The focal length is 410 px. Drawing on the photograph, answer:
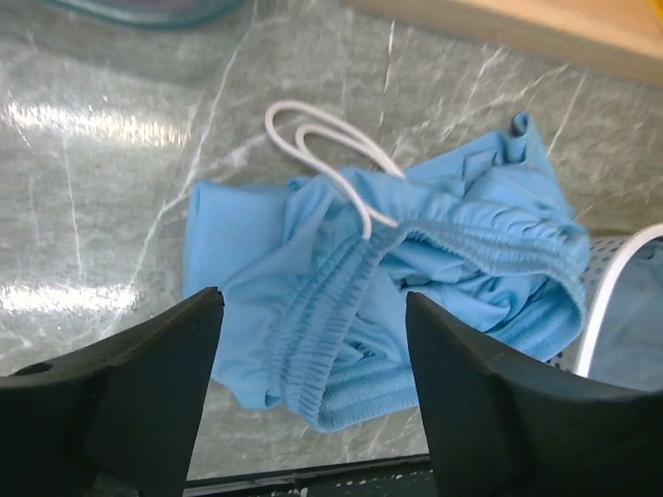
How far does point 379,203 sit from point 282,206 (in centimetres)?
7.7

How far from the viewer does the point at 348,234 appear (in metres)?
0.282

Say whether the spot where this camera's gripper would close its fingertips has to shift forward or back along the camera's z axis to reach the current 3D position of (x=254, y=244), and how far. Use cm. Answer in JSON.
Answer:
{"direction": "forward", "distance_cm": 10.9}

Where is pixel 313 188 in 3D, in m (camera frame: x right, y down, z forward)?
(-0.011, -0.041, 0.265)

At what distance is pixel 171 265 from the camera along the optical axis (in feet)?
0.976

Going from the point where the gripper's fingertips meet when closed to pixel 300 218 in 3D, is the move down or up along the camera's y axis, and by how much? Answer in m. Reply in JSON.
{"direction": "up", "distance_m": 0.038}

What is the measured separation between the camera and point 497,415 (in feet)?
0.225

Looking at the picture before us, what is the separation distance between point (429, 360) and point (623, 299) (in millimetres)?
383

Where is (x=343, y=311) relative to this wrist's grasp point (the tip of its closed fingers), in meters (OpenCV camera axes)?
(0.014, 0.021, 0.113)

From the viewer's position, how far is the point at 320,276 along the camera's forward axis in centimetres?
27.6

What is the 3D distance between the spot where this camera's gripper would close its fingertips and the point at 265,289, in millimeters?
119

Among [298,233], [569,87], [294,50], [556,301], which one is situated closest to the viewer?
[298,233]

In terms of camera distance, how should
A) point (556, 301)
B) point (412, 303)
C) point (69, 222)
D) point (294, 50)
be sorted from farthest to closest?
point (556, 301), point (294, 50), point (69, 222), point (412, 303)

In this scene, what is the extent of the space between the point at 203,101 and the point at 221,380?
0.645ft

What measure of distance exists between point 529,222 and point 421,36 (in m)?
0.177

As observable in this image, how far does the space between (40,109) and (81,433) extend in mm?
268

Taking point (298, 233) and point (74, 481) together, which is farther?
point (298, 233)

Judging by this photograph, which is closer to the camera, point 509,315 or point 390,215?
point 390,215

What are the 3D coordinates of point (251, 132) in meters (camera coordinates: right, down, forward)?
(-0.059, -0.089, 0.301)

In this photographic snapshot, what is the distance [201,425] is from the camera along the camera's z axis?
0.324 meters

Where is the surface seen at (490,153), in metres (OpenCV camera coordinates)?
(0.144, -0.088, 0.363)

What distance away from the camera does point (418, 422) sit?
393 millimetres

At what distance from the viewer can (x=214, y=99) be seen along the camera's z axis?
11.40 inches

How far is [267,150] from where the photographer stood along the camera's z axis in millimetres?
307

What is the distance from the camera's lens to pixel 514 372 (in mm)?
75

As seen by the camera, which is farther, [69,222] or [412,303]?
[69,222]

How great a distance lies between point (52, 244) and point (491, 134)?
362mm
